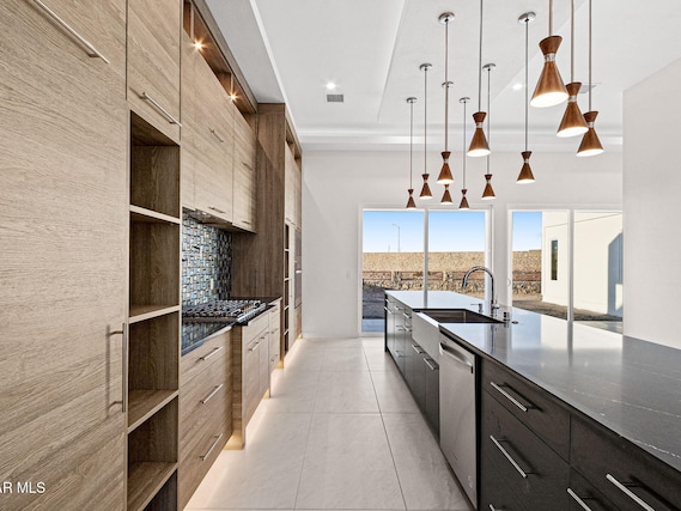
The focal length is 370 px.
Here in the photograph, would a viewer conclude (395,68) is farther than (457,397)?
Yes

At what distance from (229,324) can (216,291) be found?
1.41 m

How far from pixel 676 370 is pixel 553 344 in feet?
1.61

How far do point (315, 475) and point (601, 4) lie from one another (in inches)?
158

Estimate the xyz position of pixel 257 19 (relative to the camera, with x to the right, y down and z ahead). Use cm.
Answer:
(-64, -183, 291)

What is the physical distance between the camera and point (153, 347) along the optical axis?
1.69m

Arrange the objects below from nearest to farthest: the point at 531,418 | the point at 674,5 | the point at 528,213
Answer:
the point at 531,418
the point at 674,5
the point at 528,213

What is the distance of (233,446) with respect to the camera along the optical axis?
8.28 ft

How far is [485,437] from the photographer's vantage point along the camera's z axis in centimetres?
173

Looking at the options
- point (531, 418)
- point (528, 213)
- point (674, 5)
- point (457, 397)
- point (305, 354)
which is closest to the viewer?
point (531, 418)

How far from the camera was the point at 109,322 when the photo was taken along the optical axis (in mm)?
1206

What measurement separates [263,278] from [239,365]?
5.86 ft

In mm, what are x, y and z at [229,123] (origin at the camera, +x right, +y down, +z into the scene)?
(-907, -1074, 3056)

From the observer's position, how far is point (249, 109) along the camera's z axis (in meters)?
4.24

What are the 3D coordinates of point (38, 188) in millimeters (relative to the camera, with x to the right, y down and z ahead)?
(-728, -162, 909)

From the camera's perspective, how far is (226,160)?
301cm

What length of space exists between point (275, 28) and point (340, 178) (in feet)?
9.98

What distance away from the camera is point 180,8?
5.96 feet

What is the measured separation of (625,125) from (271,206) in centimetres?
413

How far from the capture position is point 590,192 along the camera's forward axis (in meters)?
6.26

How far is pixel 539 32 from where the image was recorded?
2877 mm

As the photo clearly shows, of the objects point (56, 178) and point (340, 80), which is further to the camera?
point (340, 80)

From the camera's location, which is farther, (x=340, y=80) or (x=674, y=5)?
(x=340, y=80)
